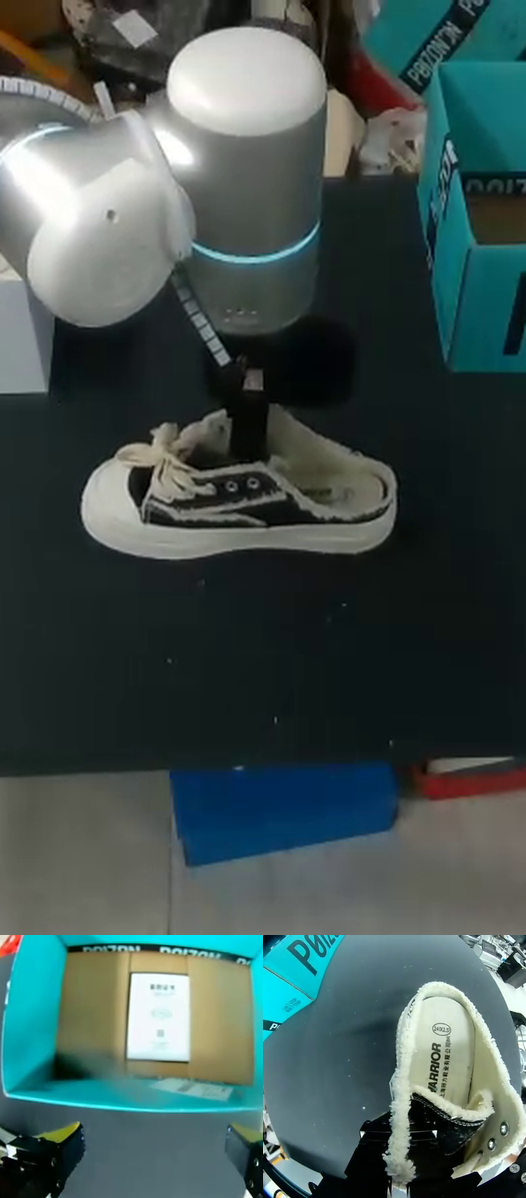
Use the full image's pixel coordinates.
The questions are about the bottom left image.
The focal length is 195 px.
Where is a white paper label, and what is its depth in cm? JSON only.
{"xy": [158, 1018], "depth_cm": 34.7}
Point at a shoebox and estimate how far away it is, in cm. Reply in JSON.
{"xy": [157, 998], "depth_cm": 34.7}
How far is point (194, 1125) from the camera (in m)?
0.353
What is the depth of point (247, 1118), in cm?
35.4
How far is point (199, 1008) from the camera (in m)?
0.347
